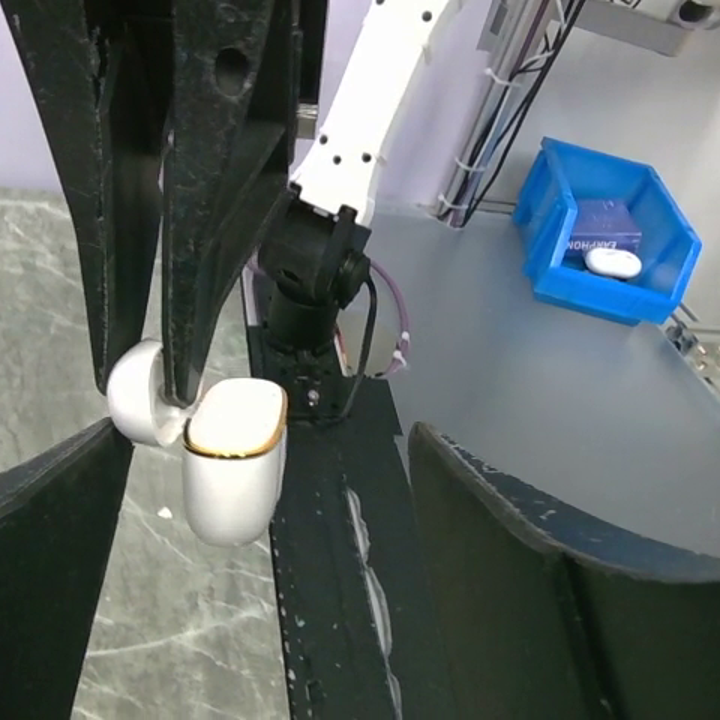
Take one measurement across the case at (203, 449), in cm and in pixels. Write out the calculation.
Actual size ≈ 4.1 cm
Endpoints: (111, 417), (281, 477)
Size in the image = sqrt((281 - 111)^2 + (477 - 417)^2) = 180 px
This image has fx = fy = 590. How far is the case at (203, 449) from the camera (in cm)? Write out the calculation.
Distance = focal length * actual size / size in the image = 590 * 4.1 / 180 = 13.4 cm
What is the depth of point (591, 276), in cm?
64.4
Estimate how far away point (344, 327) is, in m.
0.592
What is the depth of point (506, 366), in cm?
59.4
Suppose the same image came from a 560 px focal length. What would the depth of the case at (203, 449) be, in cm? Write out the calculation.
Distance = focal length * actual size / size in the image = 560 * 4.1 / 180 = 12.8 cm
